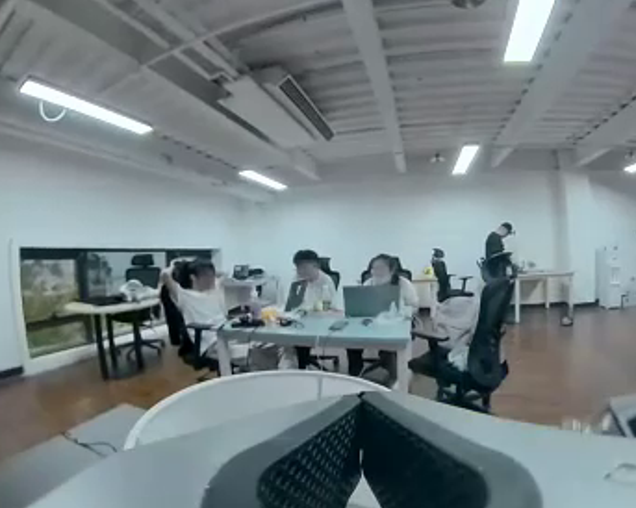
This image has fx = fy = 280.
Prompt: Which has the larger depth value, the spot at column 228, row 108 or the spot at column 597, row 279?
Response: In this photo, of the spot at column 228, row 108 and the spot at column 597, row 279, the more distant one is the spot at column 597, row 279.

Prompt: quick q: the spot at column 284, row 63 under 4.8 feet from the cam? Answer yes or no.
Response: no

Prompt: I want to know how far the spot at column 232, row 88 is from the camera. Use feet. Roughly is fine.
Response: The estimated depth of the spot at column 232, row 88 from the camera is 7 feet.

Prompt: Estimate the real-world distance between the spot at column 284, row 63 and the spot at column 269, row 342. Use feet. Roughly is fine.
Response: The spot at column 284, row 63 and the spot at column 269, row 342 sit about 8 feet from each other.

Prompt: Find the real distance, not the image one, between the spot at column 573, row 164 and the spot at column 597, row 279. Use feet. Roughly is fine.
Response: Taking depth into account, the spot at column 573, row 164 and the spot at column 597, row 279 are 7 feet apart.

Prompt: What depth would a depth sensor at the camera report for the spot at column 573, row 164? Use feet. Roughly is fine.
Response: The spot at column 573, row 164 has a depth from the camera of 11 feet.

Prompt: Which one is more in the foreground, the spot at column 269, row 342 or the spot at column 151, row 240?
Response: Depth-wise, of the spot at column 269, row 342 and the spot at column 151, row 240, the nearer is the spot at column 269, row 342.

